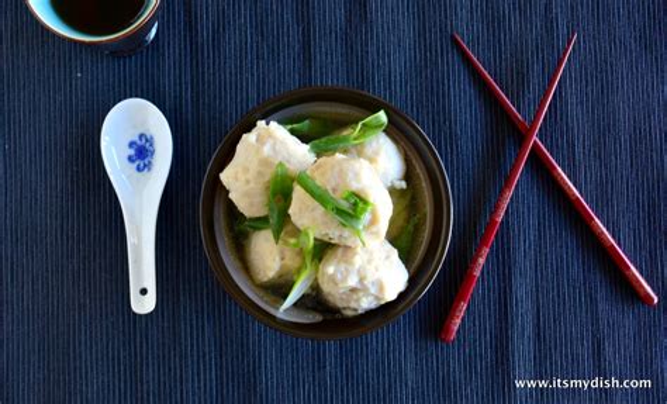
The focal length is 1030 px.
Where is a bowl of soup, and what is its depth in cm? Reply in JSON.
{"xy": [327, 211], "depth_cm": 58.6}
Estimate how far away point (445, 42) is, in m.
0.731
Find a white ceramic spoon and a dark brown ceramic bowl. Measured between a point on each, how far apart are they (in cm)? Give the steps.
White ceramic spoon: at (140, 186), depth ≈ 70.3 cm
Dark brown ceramic bowl: at (417, 178), depth ≈ 65.1 cm
Gap in the image plane ≈ 18.6 cm
Depth gap = 70.3 − 65.1 = 5.2 cm
Straight-line distance = √(gap in the image plane² + depth gap²) = √(18.6² + 5.2²) = 19.3 cm
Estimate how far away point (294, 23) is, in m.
0.727
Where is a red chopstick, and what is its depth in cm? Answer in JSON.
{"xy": [503, 203], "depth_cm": 70.8}
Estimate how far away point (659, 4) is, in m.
0.737
